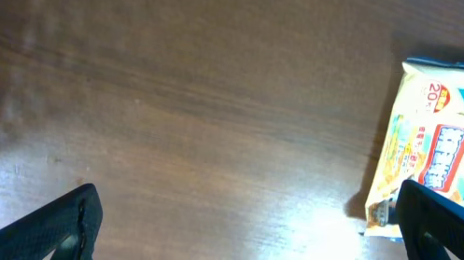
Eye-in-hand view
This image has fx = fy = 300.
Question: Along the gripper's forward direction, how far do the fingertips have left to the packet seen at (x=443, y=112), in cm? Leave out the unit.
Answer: 21.5

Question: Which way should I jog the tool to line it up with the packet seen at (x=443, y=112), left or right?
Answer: right

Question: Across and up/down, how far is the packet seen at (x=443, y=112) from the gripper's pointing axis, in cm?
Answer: right 21.0, then down 9.1

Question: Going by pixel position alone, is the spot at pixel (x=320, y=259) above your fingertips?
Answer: no

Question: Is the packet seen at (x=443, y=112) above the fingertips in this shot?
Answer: yes

